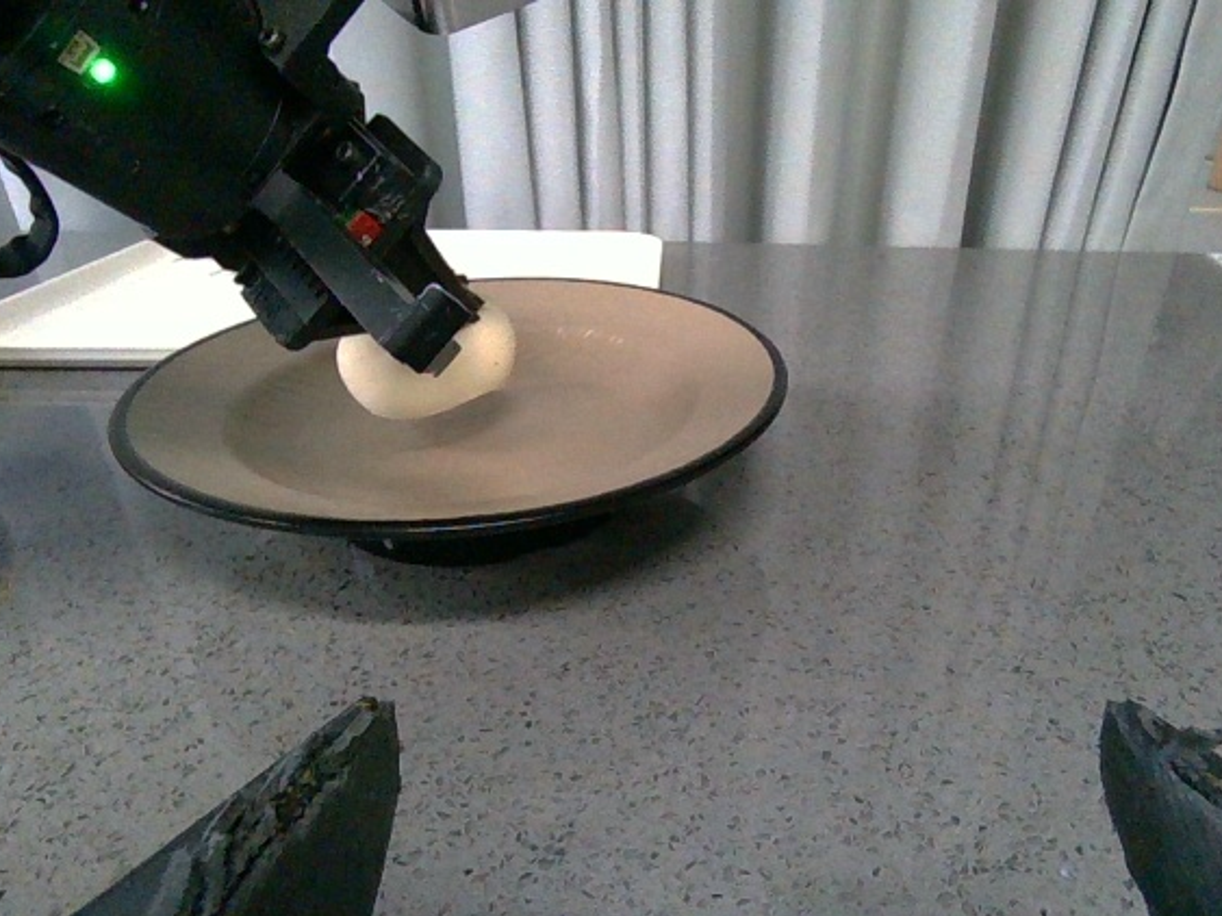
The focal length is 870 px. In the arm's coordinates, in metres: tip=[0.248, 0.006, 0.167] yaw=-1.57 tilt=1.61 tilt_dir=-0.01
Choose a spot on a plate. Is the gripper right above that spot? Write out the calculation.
Plate: pixel (615, 413)
Spot straight below the gripper: below the picture
Error right in the picture ≈ -0.027 m
Error up in the picture ≈ 0.245 m
Picture right, in the arm's axes = (cos(yaw), sin(yaw)) = (cos(-1.57), sin(-1.57)) = (0.001, -1.000)
Picture up, in the arm's axes = (-sin(yaw), cos(yaw)) = (1.000, 0.001)
Move = error right · picture right + error up · picture up = -0.027 · (0.001, -1.000) + 0.245 · (1.000, 0.001) = (0.245, 0.027) m
Target = tip + move = (0.248, 0.006) + (0.245, 0.027) = (0.493, 0.033) m
Distance to move = √(0.245² + 0.027²) = 0.246 m
Lined up (within 0.02 m)? 0.246 ≥ 0.02, so no
